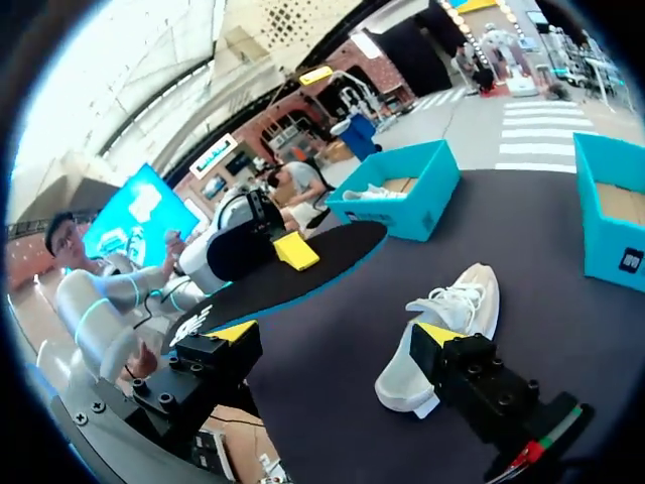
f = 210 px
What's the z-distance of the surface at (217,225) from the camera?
about 33.1 cm
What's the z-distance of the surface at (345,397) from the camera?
about 35.3 cm
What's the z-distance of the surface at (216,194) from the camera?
about 568.2 cm
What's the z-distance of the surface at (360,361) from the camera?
about 39.8 cm
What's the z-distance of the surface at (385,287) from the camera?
about 50.1 cm
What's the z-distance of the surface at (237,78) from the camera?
about 428.1 cm
